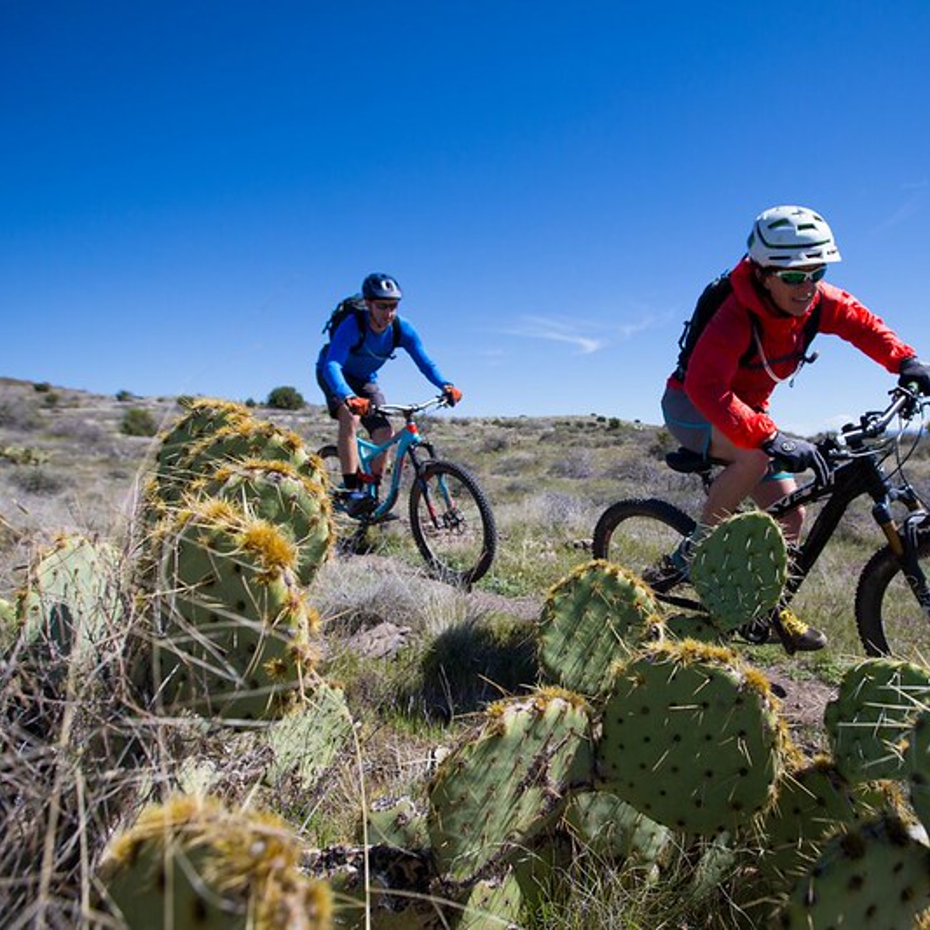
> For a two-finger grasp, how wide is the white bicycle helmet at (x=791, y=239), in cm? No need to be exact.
17 centimeters
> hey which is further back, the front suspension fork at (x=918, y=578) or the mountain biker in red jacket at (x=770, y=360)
The mountain biker in red jacket
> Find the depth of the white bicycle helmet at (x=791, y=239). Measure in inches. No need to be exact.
85 inches
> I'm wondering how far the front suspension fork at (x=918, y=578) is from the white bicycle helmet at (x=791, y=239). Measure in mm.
988 millimeters
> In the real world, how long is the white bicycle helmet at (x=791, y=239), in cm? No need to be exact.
24 centimeters
